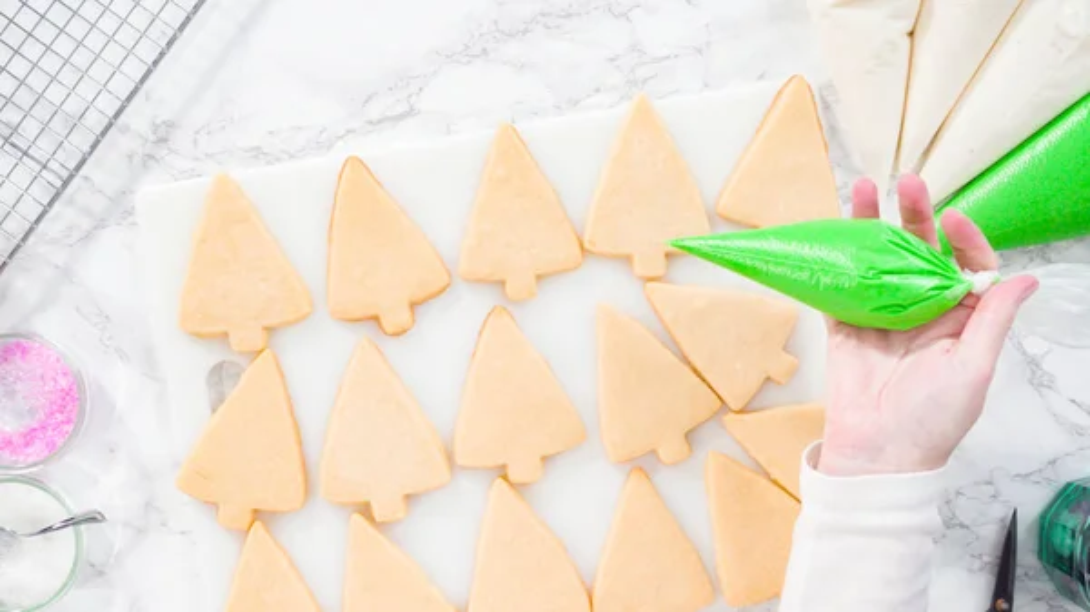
the christmas tree shaped cookie located at (378,440) length = 10.4 cm
the christmas tree shaped cookie located at (378,440) span across = 6.6 cm
